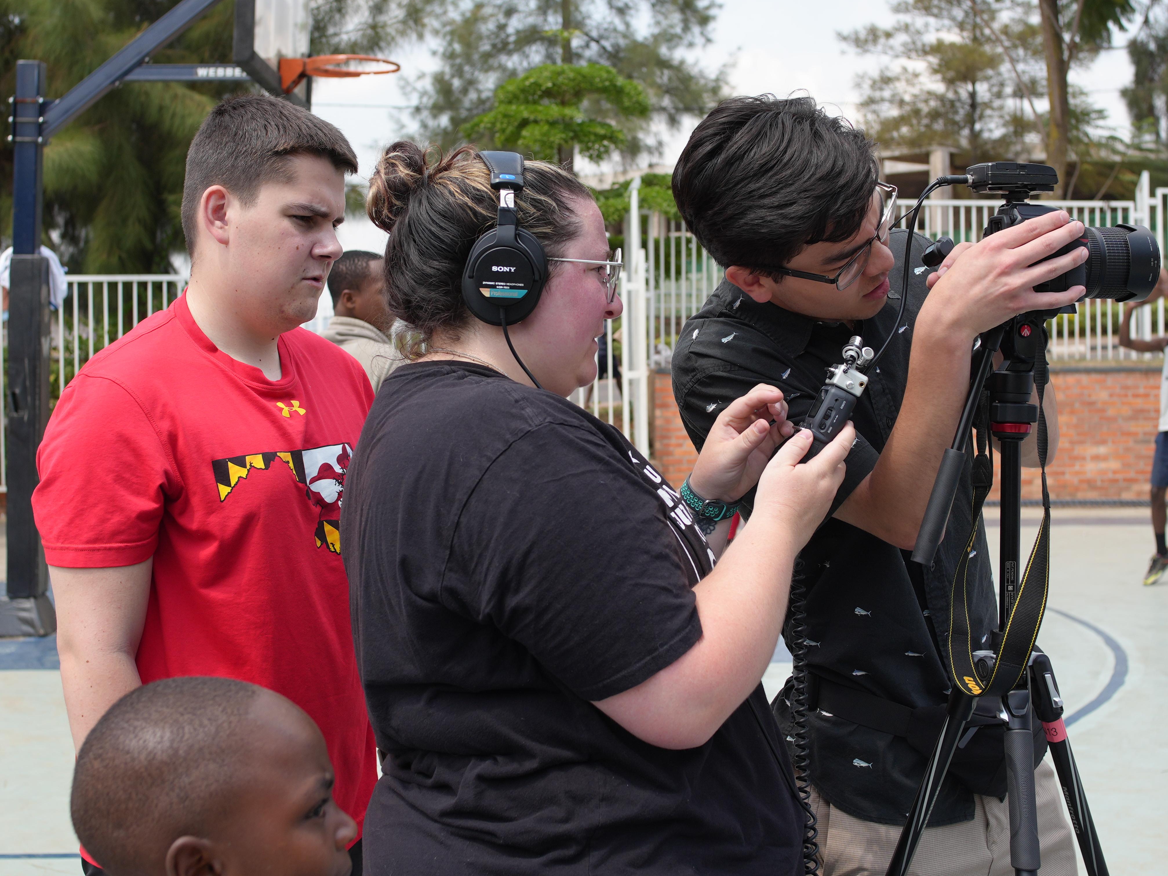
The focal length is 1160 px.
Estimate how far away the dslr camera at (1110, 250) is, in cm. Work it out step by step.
Edges: (966, 171), (1152, 291)
Real span ≈ 29.0 cm
Apparent span = √((1152 − 966)² + (291 − 171)²) = 221 px
Depth = focal length × real span ÷ apparent span = 1160 × 29.0 ÷ 221 = 152.2 cm
